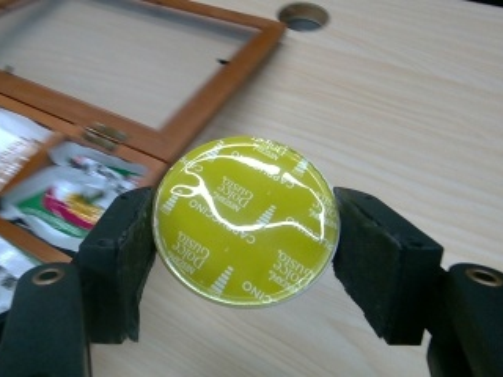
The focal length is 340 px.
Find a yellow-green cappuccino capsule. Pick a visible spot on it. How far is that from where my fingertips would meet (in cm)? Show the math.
Where the fingertips would meet: pixel (238, 208), depth ~ 11.2 cm
Yellow-green cappuccino capsule: pixel (245, 223), depth ~ 8.8 cm
Ahead = object depth - fingertip depth = 8.8 - 11.2 = -2.4 cm
Right of the fingertips ~ 0.0 cm
Down from the fingertips ~ 0.3 cm
Total distance = sqrt(ahead**2 + right**2 + down**2) = sqrt((-2.4)**2 + 0.0**2 + 0.3**2) = 2.4 cm
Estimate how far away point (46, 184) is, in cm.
17.9
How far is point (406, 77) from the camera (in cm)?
27.5
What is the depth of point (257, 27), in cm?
29.2
